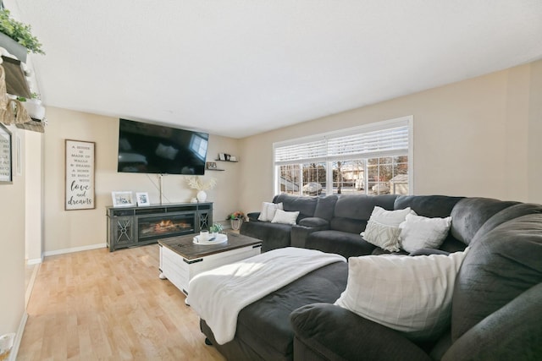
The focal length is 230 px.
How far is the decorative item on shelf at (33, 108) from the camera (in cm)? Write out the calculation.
Edges: (18, 97), (44, 119)
True span ~ 18.8 cm
Span in pixels = sqrt((44 - 18)**2 + (119 - 97)**2) = 34 px
Depth = focal length * true span / span in pixels = 230 * 18.8 / 34 = 127.2 cm
